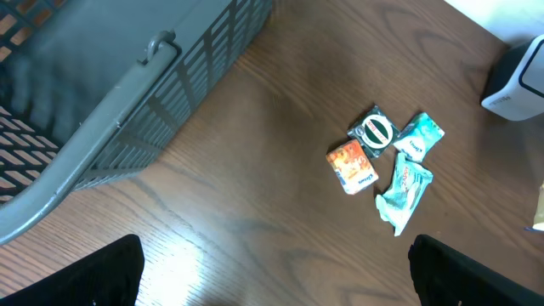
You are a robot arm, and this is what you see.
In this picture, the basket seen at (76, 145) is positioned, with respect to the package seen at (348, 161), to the left.
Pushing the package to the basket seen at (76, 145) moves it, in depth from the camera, closer
